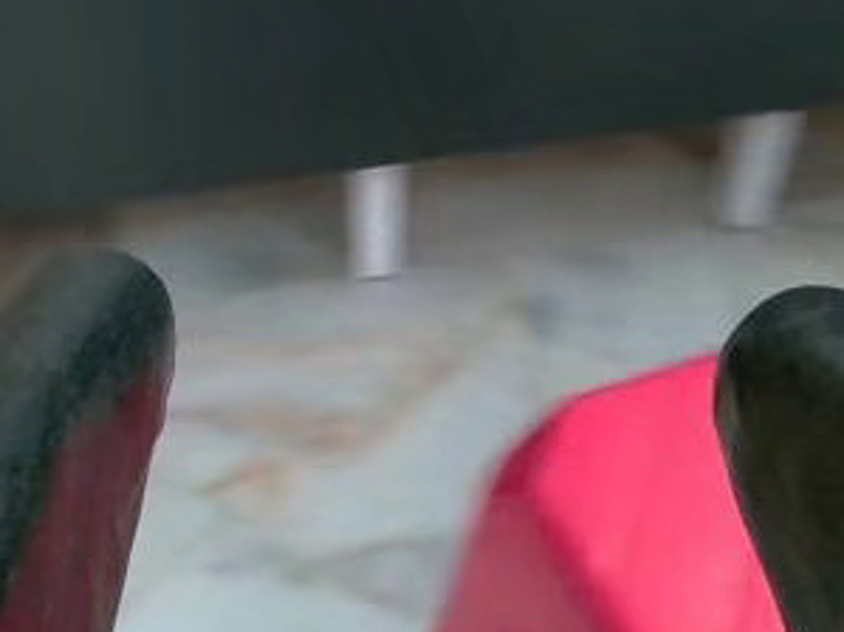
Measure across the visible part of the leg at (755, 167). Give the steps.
Physical span ≈ 6.8 cm
Opposite edges: (719, 160), (786, 173)
Span in the image = √((786 − 719)² + (173 − 160)²) = 68 px
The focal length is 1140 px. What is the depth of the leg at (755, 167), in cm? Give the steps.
Distance from the camera = focal length × physical span ÷ span in the image = 1140 × 6.8 ÷ 68 = 114.0 cm
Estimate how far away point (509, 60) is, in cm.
89.9
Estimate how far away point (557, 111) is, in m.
0.941
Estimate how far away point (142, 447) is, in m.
0.098
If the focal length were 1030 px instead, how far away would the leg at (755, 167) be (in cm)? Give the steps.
Distance from the camera = focal length × physical span ÷ span in the image = 1030 × 6.8 ÷ 68 = 103.0 cm
